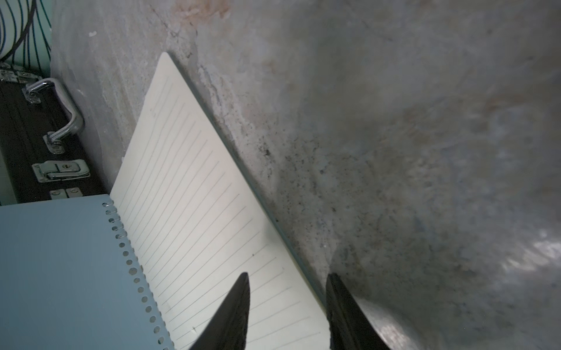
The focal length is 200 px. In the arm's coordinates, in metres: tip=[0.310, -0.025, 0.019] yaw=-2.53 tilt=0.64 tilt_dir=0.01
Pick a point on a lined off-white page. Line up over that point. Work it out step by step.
Lined off-white page: pixel (203, 235)
Going straight down, the gripper lands at: (297, 273)
Gap right in the picture: about -0.082 m
Gap up in the picture: about -0.001 m
Picture right, in the arm's axes = (cos(yaw), sin(yaw)) = (cos(-2.53), sin(-2.53)) = (-0.819, -0.574)
Picture up, in the arm's axes = (-sin(yaw), cos(yaw)) = (0.574, -0.819)
Move = gap right * picture right + gap up * picture up = -0.082 * (-0.819, -0.574) + (-0.001) * (0.574, -0.819) = (0.067, 0.048) m
New position = tip + move = (0.310, -0.025) + (0.067, 0.048) = (0.377, 0.023) m
Length of the move = sqrt(0.067^2 + 0.048^2) = 0.082 m
Already lined up (within 0.02 m)? 0.082 >= 0.02, so no
